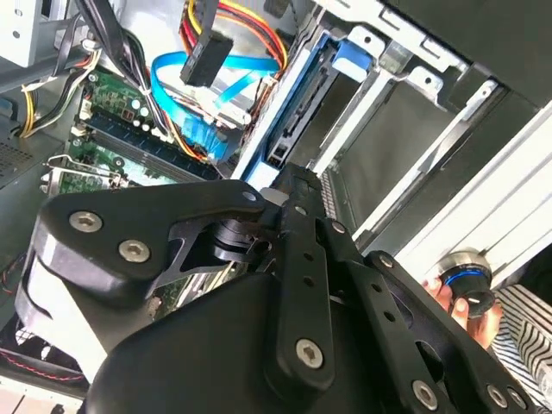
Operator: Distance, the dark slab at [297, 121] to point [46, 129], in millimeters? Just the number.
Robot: 295
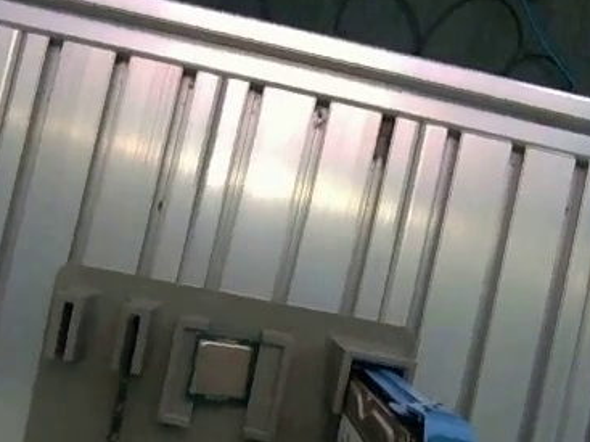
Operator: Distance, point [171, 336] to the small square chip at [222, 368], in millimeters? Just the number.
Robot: 34
